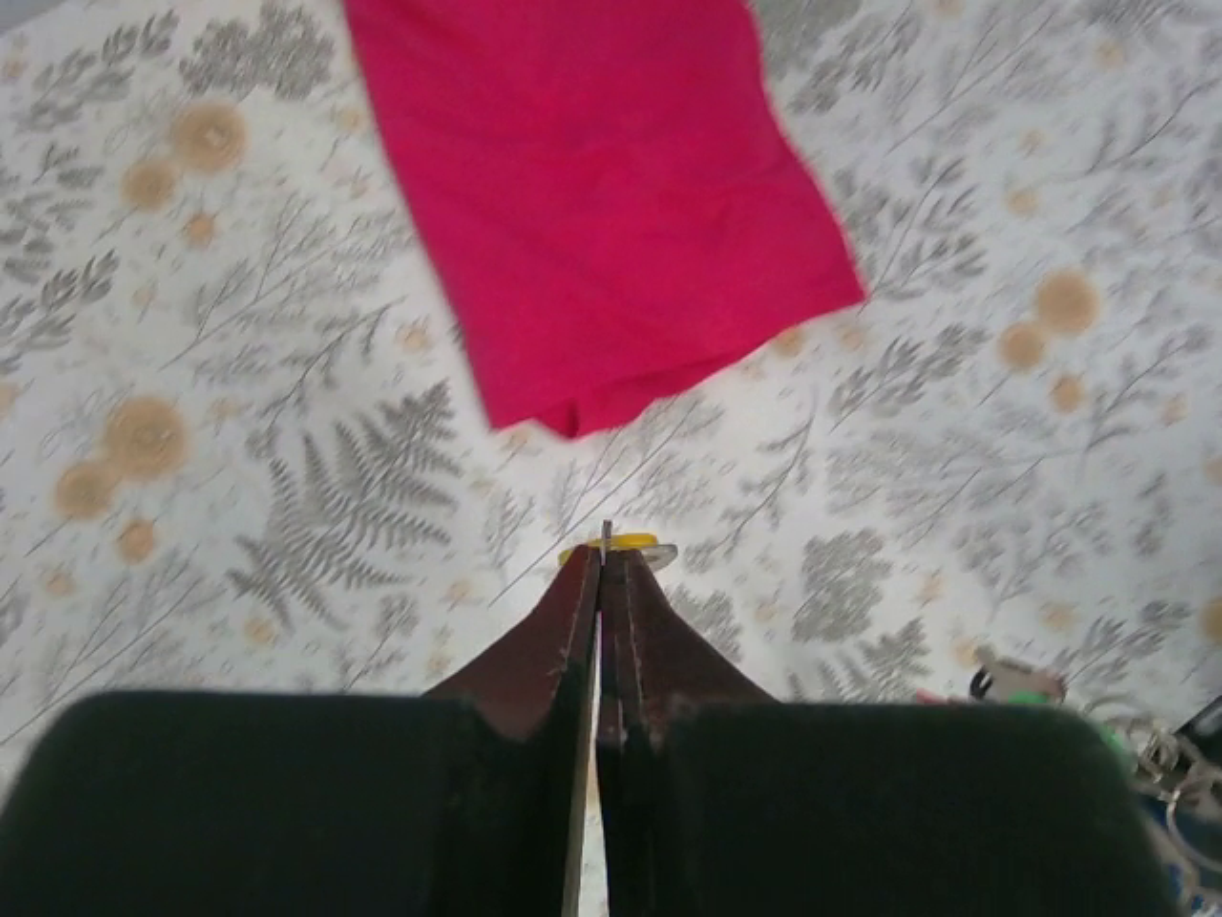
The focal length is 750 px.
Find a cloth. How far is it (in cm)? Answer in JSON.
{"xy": [592, 191], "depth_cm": 40.7}
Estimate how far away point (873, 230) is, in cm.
43.8
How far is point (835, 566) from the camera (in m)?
0.422
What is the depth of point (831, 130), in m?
0.441
